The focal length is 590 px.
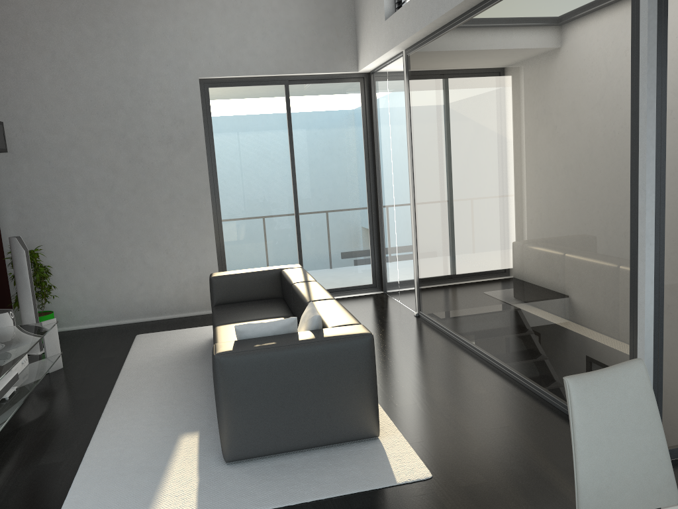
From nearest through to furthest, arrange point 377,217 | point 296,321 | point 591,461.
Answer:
point 591,461, point 296,321, point 377,217

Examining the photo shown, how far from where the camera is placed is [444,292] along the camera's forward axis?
5422 mm

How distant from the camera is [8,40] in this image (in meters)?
6.13

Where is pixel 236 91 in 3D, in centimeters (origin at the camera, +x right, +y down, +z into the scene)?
(-119, -189, 679)

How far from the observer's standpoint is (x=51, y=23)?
6192 mm

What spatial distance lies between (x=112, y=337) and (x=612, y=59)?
5309 millimetres

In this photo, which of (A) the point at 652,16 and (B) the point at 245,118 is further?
(B) the point at 245,118

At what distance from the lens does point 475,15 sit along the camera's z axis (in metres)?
4.31

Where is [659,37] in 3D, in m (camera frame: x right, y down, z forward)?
(1.48, -1.00, 2.70)

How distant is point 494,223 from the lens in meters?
4.34

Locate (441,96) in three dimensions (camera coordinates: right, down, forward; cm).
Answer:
(88, -135, 504)

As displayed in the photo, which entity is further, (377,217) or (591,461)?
(377,217)

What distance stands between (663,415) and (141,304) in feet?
17.9

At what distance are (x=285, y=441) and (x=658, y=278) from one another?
2142 mm

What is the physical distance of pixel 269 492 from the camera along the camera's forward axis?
9.80 feet

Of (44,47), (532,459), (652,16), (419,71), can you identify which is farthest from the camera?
(44,47)

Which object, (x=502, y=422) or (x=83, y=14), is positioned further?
(x=83, y=14)

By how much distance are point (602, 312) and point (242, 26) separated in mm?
5128

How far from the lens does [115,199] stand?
656 centimetres

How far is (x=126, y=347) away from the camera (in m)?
5.78

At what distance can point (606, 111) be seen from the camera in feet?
9.91

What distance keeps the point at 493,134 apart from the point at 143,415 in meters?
3.16

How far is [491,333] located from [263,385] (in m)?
2.07
